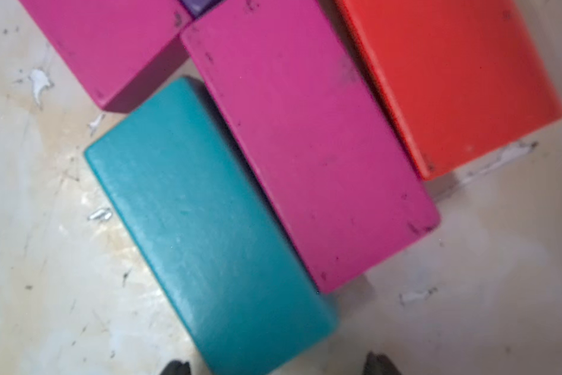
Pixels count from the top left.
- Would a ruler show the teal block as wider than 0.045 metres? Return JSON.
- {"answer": false}
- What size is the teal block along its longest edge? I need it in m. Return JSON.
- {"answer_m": 0.060}
